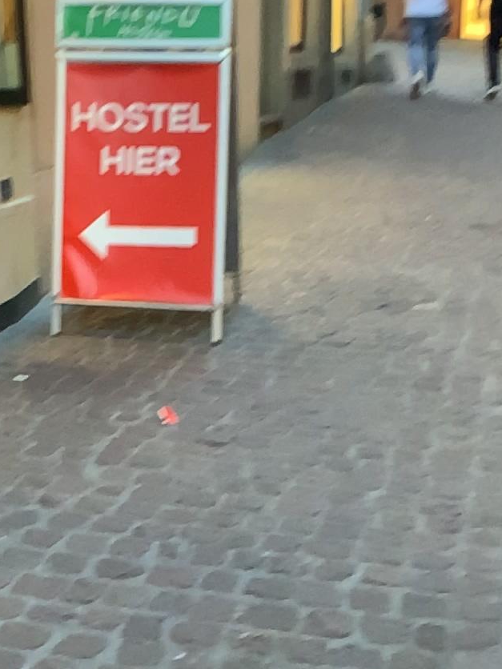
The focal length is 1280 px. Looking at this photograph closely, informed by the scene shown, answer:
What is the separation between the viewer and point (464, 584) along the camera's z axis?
2615mm

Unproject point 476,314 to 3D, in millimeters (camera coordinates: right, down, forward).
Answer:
(792, -70, 4532)

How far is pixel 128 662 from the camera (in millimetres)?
2312

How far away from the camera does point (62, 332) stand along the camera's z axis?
4411 millimetres

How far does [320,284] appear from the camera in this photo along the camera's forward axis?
498 cm

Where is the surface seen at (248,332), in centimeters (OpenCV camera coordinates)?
(-1, -1, 439)

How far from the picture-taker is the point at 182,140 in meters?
4.46

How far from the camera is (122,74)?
4.51 meters

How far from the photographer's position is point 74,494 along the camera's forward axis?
305cm

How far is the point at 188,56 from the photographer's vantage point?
14.6 ft

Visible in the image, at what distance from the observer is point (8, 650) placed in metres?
2.34

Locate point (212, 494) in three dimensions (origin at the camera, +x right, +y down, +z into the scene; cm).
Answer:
(-9, 38, 305)
